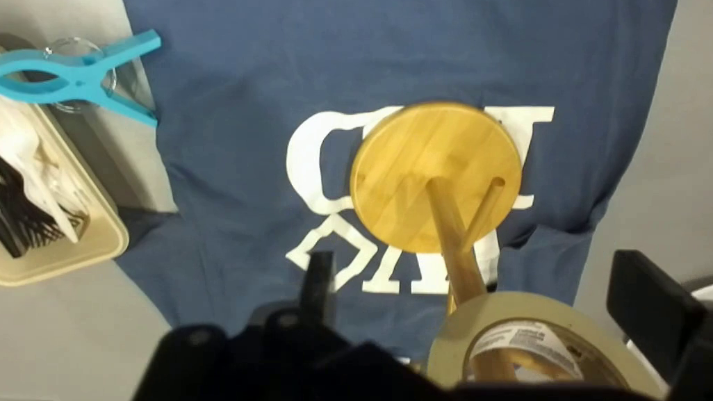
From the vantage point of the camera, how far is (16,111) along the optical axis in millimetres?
436

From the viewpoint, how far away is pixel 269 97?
43.8cm

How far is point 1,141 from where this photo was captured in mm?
446

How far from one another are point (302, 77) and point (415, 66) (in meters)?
0.095

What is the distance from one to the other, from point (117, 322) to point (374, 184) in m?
0.344

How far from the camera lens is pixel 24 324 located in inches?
22.93

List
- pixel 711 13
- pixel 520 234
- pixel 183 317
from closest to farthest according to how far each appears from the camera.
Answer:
pixel 711 13 < pixel 520 234 < pixel 183 317

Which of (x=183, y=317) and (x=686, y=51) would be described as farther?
(x=183, y=317)

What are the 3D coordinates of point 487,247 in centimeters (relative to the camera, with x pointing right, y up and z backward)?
(13.4, -4.8, -51.6)

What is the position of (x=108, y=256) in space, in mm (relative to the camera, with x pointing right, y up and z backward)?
(-227, -52, -474)

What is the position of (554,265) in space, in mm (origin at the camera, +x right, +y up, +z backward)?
(206, -67, -524)

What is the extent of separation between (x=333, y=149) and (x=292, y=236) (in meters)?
0.108

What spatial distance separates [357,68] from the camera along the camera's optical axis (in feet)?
1.392

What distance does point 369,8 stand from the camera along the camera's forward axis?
0.400 m

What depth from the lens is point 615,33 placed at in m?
0.410

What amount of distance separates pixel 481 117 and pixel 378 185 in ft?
0.359

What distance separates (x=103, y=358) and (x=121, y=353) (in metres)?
0.025

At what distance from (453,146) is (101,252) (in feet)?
1.096

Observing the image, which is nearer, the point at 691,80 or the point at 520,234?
the point at 691,80

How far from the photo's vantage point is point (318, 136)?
17.98 inches

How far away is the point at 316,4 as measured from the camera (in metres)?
0.399

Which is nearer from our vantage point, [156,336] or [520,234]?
[520,234]

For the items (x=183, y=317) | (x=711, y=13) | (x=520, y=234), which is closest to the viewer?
(x=711, y=13)
